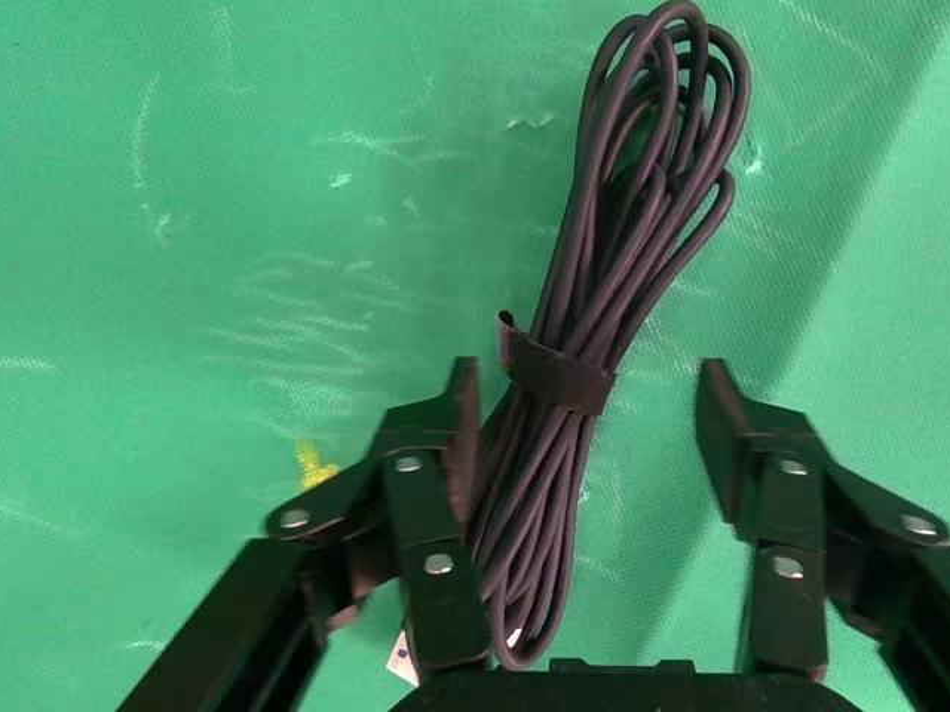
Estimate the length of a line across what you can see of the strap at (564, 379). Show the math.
Physical size ≈ 2.9 cm
Edges: (499, 342), (604, 402)
Apparent size = √((604 − 499)² + (402 − 342)²) = 121 px
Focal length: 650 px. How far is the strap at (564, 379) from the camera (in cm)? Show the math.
Distance = focal length × physical size ÷ apparent size = 650 × 2.9 ÷ 121 = 15.6 cm
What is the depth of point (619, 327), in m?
0.159
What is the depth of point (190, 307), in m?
0.169
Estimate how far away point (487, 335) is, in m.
0.174
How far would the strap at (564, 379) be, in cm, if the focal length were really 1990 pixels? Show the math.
Distance = focal length × physical size ÷ apparent size = 1990 × 2.9 ÷ 121 = 47.7 cm
